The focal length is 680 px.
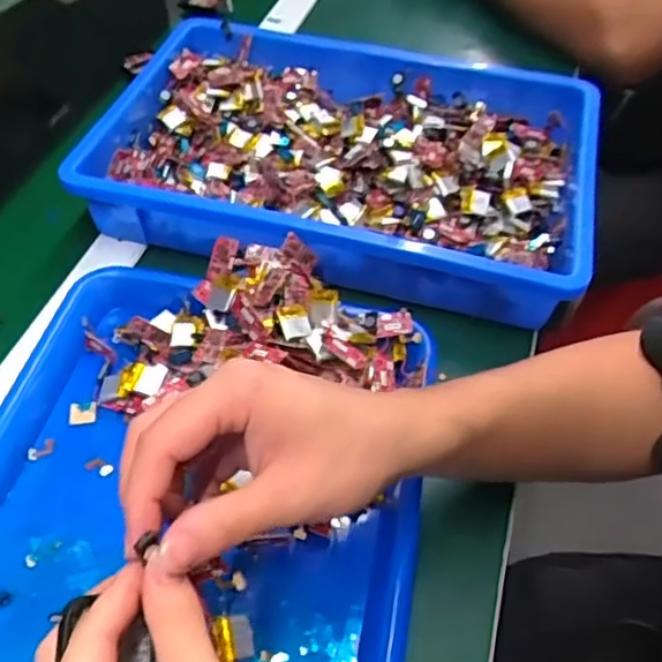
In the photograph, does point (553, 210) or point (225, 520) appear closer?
point (225, 520)

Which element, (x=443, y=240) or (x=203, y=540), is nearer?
(x=203, y=540)

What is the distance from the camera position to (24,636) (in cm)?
33.0

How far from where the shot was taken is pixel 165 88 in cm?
56.9

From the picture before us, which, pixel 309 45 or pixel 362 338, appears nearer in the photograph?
pixel 362 338

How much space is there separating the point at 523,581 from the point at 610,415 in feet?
0.839

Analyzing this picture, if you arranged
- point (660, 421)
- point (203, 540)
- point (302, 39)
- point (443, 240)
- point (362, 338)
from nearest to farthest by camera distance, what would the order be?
point (203, 540) → point (660, 421) → point (362, 338) → point (443, 240) → point (302, 39)

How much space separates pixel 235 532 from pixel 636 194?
76.8 cm

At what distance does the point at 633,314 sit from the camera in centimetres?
103.9

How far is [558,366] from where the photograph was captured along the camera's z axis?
368 mm

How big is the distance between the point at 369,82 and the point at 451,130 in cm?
10.4

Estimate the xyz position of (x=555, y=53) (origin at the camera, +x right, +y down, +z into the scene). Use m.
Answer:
(0.231, -0.286, 0.712)

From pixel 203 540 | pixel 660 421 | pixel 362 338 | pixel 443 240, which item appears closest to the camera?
pixel 203 540

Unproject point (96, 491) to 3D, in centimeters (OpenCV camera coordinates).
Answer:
(-13.7, 9.4, 38.8)

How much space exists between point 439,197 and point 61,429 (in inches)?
12.14

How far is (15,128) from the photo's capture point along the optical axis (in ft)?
4.180

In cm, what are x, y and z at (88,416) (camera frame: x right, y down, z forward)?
(-15.2, 5.4, 41.7)

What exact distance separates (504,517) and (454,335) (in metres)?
0.147

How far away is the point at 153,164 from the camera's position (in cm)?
54.1

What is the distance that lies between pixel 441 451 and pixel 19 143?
1.254 metres

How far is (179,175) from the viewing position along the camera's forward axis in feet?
1.789

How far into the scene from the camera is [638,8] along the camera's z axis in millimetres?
655

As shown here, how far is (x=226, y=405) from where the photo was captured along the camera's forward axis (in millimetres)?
268
